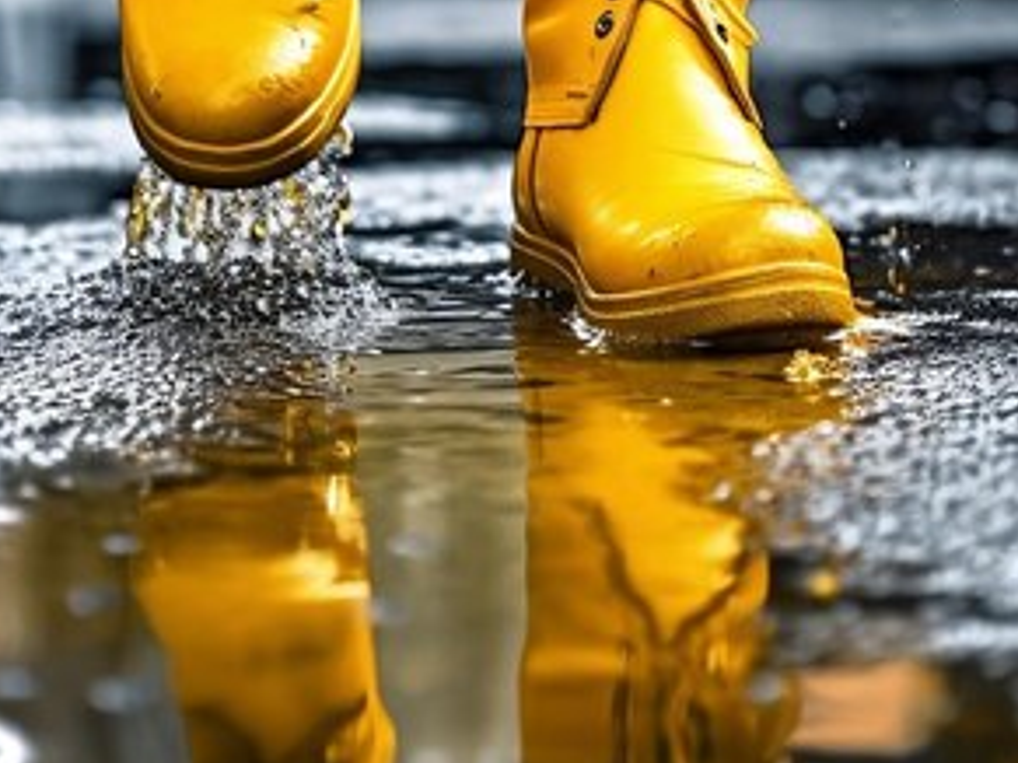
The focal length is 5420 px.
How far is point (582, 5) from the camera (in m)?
2.231
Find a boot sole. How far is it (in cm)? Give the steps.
Position in the image: (697, 299)
Opposite edges: (512, 264), (855, 316)
Span in the image = sqrt((855 - 512)^2 + (316 - 264)^2) = 347 px
True span ≈ 13.3 cm
Depth = focal length * true span / span in the image = 5420 * 13.3 / 347 = 207.7 cm
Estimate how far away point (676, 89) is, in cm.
218.3
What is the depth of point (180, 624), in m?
1.643
